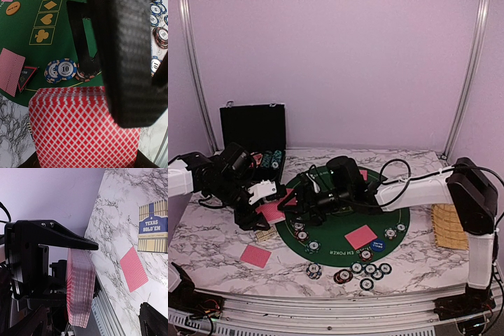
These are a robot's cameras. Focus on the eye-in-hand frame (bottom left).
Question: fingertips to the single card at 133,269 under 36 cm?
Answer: yes

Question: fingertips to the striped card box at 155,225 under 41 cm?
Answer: yes

